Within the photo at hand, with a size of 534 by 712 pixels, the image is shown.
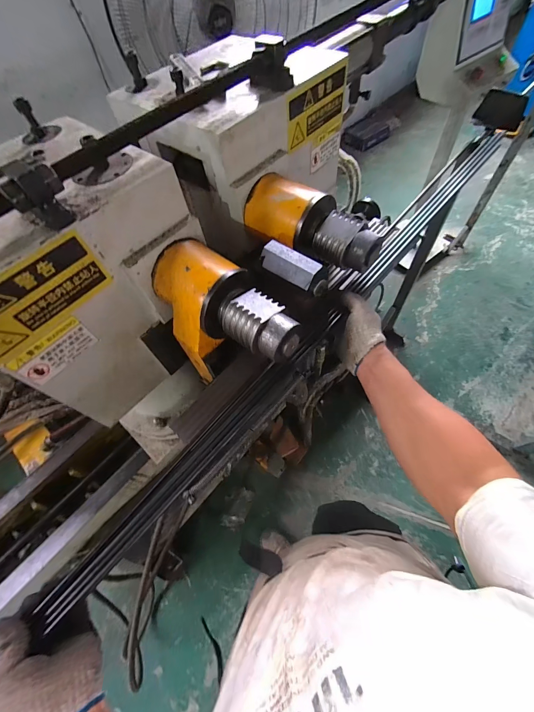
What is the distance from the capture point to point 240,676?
0.914 feet

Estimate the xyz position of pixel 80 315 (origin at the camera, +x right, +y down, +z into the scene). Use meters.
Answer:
(-0.297, -0.064, 0.470)

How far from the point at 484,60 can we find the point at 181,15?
126.8 centimetres

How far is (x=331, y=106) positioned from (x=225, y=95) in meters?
0.25

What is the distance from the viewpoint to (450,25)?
3.817ft

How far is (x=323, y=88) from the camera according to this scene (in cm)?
60.5

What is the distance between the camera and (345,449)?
147.2 cm

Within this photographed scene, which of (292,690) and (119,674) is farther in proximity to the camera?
(119,674)

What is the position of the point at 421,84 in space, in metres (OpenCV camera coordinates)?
(0.696, -1.223, 1.332)

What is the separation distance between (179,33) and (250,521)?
6.839ft

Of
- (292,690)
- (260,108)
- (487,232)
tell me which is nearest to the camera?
(292,690)

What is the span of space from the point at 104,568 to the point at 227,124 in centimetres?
68.8

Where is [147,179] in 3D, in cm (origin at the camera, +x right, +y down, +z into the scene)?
(-17.6, -26.0, 43.7)

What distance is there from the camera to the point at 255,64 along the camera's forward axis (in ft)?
1.71

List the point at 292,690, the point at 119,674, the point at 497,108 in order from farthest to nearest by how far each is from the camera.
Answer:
the point at 119,674
the point at 497,108
the point at 292,690

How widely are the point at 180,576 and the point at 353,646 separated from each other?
1342 mm

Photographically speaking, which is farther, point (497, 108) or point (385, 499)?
point (385, 499)

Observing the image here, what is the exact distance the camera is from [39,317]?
42.7 cm

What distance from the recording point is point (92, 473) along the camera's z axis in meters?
0.99

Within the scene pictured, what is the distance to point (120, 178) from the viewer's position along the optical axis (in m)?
0.44

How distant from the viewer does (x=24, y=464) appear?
1060mm

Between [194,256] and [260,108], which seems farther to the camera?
[260,108]

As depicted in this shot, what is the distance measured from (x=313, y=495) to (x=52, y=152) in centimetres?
144.6
